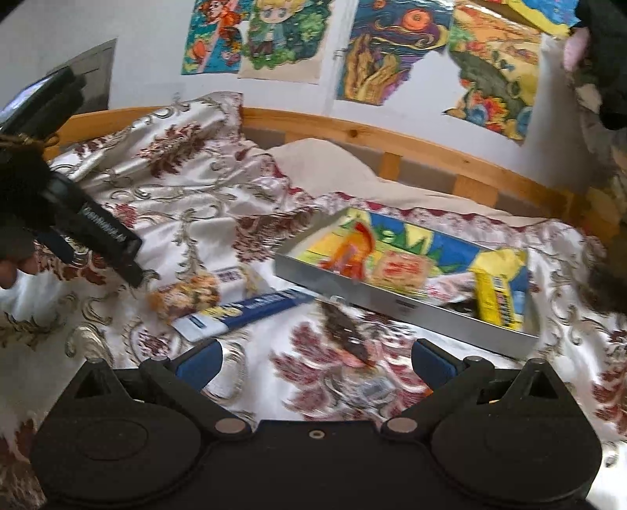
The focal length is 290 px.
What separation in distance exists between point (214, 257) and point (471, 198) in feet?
1.890

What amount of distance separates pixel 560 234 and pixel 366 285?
0.446 m

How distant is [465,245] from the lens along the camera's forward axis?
46.7 centimetres

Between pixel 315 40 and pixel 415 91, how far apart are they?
11.50 inches

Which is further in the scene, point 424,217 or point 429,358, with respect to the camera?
point 424,217

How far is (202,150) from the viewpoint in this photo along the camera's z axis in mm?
537

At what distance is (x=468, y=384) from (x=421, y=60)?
759 mm

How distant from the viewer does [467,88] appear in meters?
0.547

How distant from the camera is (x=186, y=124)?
1.612ft

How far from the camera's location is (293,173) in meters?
0.609

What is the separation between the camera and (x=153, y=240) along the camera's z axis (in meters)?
0.324

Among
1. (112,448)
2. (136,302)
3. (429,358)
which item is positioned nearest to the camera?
(112,448)

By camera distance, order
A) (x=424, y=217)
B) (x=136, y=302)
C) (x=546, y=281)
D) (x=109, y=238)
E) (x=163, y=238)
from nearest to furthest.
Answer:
(x=109, y=238) < (x=136, y=302) < (x=163, y=238) < (x=546, y=281) < (x=424, y=217)

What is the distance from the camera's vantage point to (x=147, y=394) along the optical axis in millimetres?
73

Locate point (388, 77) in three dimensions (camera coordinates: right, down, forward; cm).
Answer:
(17.5, -47.7, 59.8)

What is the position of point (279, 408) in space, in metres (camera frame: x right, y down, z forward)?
(-0.030, 0.110, 0.216)

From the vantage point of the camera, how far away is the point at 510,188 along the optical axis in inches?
22.40

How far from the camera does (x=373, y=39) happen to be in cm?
55.8

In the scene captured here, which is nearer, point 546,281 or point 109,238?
point 109,238

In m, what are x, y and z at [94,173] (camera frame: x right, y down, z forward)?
(-0.327, -0.143, 0.323)

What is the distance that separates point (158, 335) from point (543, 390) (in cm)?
27.2

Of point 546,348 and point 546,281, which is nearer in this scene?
point 546,348

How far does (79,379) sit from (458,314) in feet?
1.009
